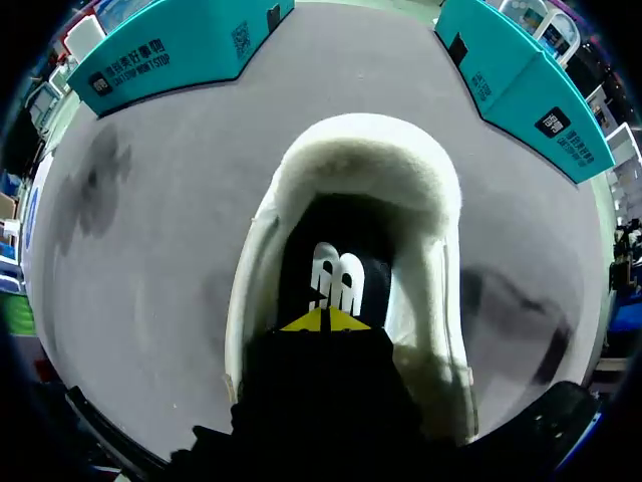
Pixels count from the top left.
Prompt: Estimate how far the surface at [491, 154] lies from the surface at [373, 112] in the physical scene. Give it in centimeters. A rough figure will do.
Response: 15

Prompt: What depth would a depth sensor at the camera report for the surface at [157, 172]? Give it in centimeters. A rough figure will do.
Response: 16

Prompt: How far apart, point to point, are the surface at [191, 111] and the surface at [157, 172]? Give it in centimeters. A rough figure will do.
Response: 8

Prompt: Looking at this photo, what's the depth of the surface at [359, 86]? Give it in centimeters. A rough figure will do.
Response: 19

Prompt: Is the gap between the camera and the surface at [193, 101] smaller than 12 cm?
Response: No.

Prompt: What's the camera's distance to the surface at [464, 180]? Give it in centimeters. A rough figure will do.
Response: 17

Prompt: The surface at [491, 154] is how far from the camera? Give it in centimeters. A rough figure will do.
Response: 18

Prompt: So how far away from us is the surface at [191, 111] in this picture? Give it in centimeters. A rough figure will do.
Response: 18

